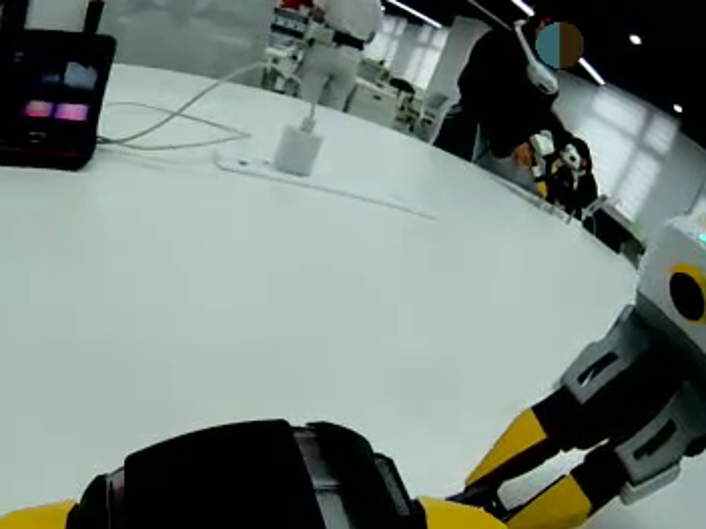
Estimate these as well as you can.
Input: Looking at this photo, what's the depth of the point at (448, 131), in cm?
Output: 146.1
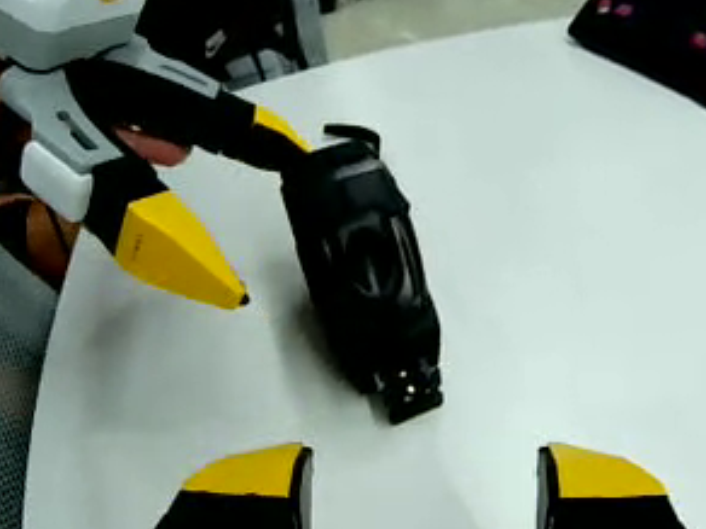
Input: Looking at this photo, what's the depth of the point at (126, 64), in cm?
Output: 20.8
